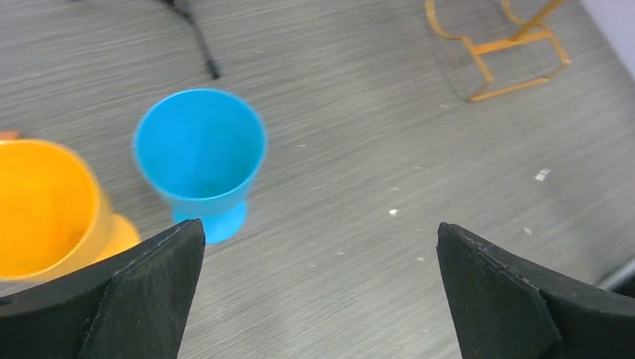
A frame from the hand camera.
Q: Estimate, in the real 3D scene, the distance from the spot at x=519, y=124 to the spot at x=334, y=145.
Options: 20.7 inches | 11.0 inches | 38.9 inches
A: 11.0 inches
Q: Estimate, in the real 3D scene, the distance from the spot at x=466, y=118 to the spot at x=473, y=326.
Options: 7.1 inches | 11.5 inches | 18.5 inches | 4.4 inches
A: 18.5 inches
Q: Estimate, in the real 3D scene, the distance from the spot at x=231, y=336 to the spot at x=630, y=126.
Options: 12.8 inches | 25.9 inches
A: 25.9 inches
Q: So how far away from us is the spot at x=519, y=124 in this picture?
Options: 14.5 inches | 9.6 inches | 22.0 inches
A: 22.0 inches
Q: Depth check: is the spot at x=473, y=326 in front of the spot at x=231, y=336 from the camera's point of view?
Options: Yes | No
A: Yes
